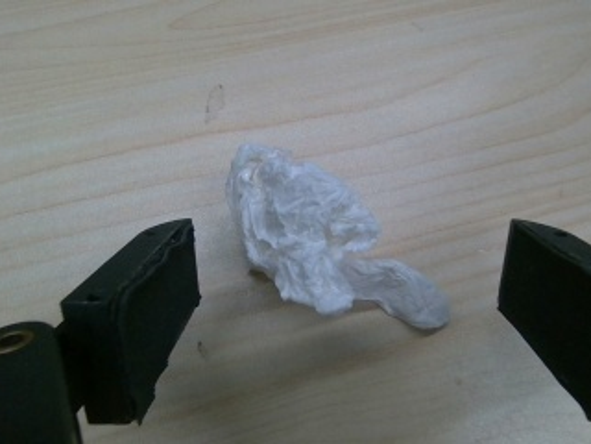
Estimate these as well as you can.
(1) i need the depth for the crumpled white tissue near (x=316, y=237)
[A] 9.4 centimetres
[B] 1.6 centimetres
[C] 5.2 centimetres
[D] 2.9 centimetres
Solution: A
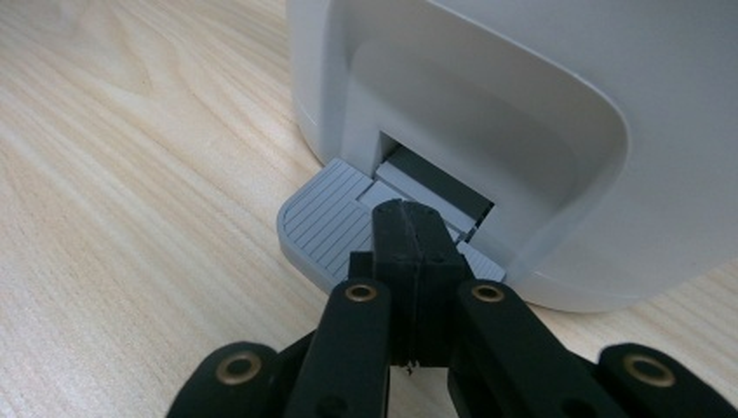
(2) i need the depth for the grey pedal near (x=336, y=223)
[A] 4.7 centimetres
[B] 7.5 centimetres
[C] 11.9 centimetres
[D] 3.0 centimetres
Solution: C
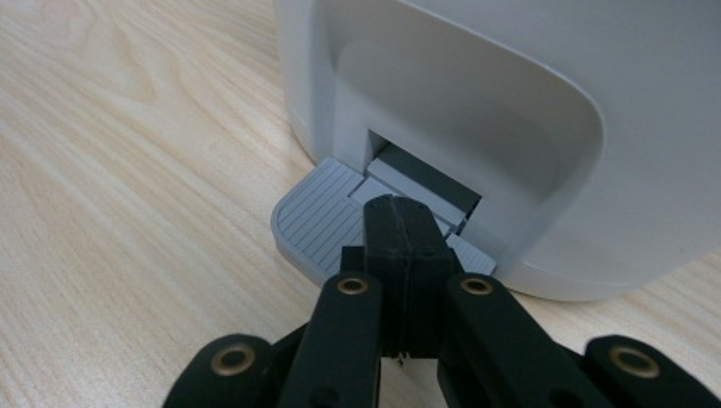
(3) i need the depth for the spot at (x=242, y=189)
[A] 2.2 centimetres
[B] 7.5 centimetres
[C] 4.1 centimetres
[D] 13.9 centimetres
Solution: D
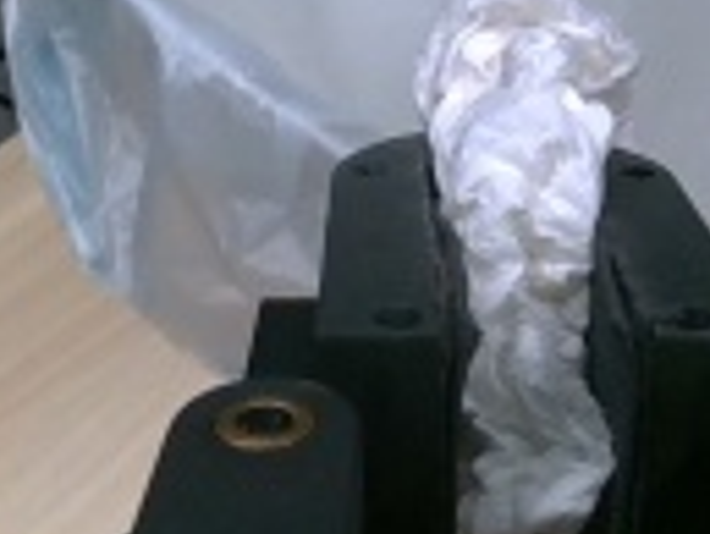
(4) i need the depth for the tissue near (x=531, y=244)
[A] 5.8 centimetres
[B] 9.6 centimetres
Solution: B
